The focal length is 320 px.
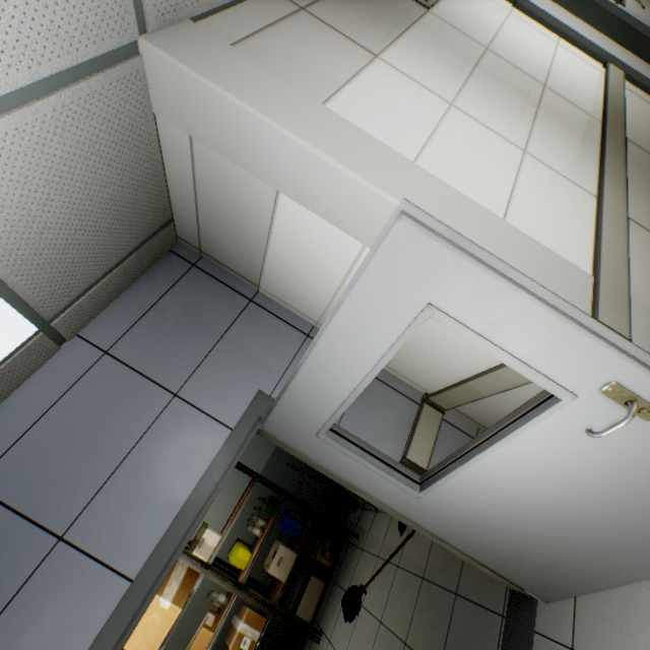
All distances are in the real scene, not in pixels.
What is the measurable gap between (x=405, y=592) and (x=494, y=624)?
3.78 feet

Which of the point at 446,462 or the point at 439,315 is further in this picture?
the point at 446,462

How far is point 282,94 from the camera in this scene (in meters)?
1.40

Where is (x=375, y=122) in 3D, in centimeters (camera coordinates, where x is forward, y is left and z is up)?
(157, -24, 98)

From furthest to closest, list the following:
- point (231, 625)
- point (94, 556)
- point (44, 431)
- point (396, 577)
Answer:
point (231, 625) → point (396, 577) → point (44, 431) → point (94, 556)

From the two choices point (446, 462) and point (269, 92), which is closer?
point (269, 92)

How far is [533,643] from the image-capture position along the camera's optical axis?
1.93 metres

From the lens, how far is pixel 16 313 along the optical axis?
149 cm

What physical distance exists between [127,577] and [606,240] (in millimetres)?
2864

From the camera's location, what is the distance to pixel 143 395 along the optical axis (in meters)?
1.92

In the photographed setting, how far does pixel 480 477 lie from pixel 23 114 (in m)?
2.35

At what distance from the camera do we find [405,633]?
2863 mm

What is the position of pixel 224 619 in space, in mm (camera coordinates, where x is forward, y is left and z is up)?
(3875, 1193, -3506)

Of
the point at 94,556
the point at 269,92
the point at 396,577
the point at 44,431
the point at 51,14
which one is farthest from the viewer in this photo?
the point at 396,577

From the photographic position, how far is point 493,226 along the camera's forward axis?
1423mm

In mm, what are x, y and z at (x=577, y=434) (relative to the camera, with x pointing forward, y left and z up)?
(1327, -1031, -446)

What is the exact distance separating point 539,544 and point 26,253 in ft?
9.29

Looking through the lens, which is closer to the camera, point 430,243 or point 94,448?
point 430,243

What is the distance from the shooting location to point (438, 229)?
1.15m

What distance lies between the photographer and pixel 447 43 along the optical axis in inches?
86.7

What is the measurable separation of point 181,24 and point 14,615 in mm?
2673

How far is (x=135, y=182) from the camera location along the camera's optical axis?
1695 mm

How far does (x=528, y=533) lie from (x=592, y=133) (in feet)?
8.52
